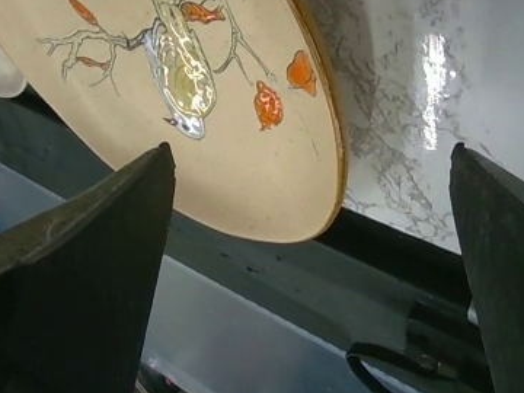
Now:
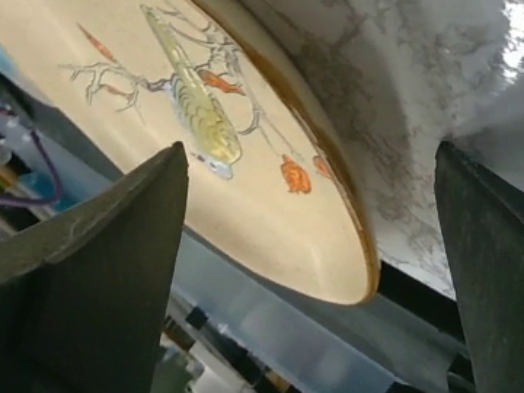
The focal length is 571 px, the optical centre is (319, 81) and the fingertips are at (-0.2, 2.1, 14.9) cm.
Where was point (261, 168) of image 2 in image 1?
[234, 109]
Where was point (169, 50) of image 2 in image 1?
out of view
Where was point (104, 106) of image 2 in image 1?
[79, 82]
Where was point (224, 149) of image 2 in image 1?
[199, 99]
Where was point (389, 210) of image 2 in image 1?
[362, 145]
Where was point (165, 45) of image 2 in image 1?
out of view
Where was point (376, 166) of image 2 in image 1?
[355, 96]
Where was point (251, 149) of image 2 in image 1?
[225, 88]
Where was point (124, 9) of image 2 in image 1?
out of view
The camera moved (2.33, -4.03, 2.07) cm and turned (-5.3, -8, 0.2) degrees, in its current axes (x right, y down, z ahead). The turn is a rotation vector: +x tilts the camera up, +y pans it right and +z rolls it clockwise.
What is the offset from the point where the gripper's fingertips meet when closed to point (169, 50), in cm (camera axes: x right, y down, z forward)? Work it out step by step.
Same point in image 1: out of view, so can't triangulate
Estimated depth ≈ 19.1 cm
Right of the camera = (x - centre x) · depth / focal length = (169 - 319) · 19.1 / 571 = -5.0 cm
Down from the camera = (y - centre y) · depth / focal length = (50 - 81) · 19.1 / 571 = -1.0 cm
From the fingertips = (right, down, depth) - fingertips = (-5.0, -1.0, 19.1) - (-0.2, 2.1, 14.9) = (-4.8, -3.1, 4.2) cm
Between the fingers? no
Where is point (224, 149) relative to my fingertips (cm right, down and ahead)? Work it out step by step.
Same point in image 1: (199, 99)
Lens distortion: small
Without the rotation = (199, 99) rotated by (5.3, 8, -0.2) degrees = (280, 46)
Shift in y = 46 - 149 = -103 px
Pixels from centre = 46 - 81 = -35 px
Depth = (focal length · move down - pixels from centre · move ahead) / shift = (571 · (-4.03) - (-35) · 2.07) / (-103) = (-2301.13 - (-72.45)) / (-103) = -2228.68 / (-103) = 21.6 cm
Right of the camera = (x - centre x) · depth / focal length = (224 - 319) · 21.6 / 571 = -3.6 cm
Down from the camera = (y - centre y) · depth / focal length = (149 - 81) · 21.6 / 571 = 2.6 cm
From the fingertips = (right, down, depth) - fingertips = (-3.6, 2.6, 21.6) - (-0.2, 2.1, 14.9) = (-3.4, 0.5, 6.7) cm
Between the fingers? no
